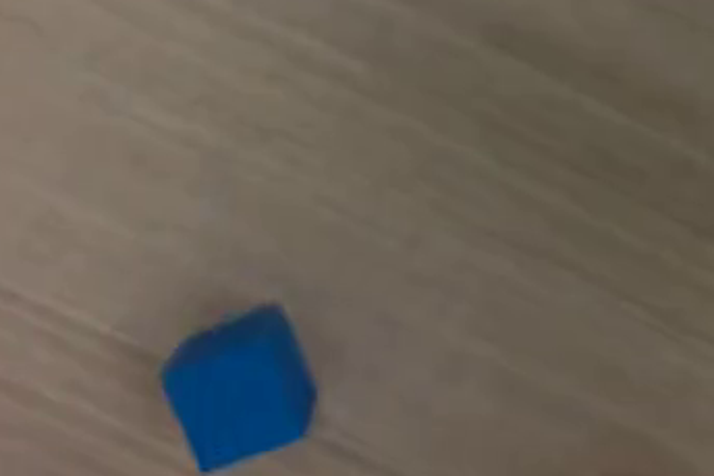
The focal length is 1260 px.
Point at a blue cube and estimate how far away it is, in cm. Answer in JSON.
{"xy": [241, 389], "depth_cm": 28.4}
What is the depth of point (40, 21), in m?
0.295
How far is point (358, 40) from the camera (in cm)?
29.7
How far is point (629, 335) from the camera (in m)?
0.310
